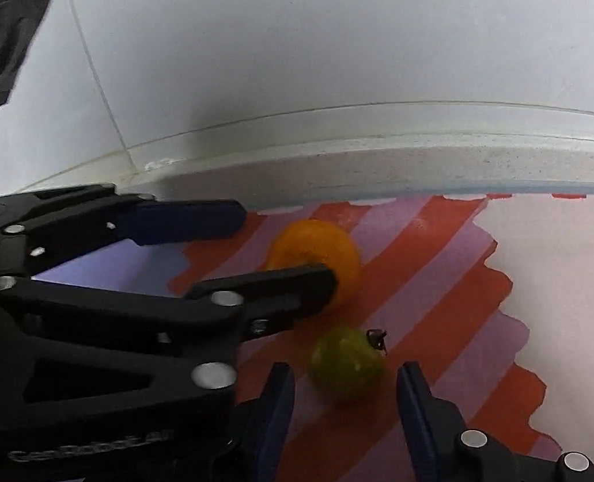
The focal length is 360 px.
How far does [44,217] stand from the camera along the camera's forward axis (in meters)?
0.105

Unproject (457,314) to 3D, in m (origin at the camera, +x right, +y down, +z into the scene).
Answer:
(0.070, 0.031, 0.141)

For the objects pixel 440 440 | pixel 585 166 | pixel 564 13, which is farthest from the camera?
pixel 585 166

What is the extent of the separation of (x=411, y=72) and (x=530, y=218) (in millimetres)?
102

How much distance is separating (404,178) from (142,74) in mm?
159

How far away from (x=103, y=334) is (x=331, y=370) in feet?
0.248

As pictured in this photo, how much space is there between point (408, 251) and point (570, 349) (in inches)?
3.65

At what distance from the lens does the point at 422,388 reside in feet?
0.297

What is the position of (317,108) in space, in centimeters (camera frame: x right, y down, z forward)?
(1.0, -7.1, 18.1)

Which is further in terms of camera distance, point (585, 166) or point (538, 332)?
point (585, 166)

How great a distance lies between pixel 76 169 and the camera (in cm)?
22.0

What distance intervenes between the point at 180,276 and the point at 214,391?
14.5 cm

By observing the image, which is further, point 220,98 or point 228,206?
point 220,98

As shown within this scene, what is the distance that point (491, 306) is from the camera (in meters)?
0.140

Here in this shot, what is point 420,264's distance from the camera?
166 mm

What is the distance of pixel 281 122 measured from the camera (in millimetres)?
188

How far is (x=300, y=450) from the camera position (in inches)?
4.50

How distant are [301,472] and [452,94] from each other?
0.619 ft

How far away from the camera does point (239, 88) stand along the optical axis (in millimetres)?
177

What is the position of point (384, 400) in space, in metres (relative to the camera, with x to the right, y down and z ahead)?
(0.032, 0.060, 0.122)

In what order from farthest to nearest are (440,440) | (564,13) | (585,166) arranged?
(585,166) > (564,13) > (440,440)

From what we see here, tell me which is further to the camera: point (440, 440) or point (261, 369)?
point (261, 369)

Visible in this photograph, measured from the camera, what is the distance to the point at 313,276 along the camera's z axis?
11.8 cm
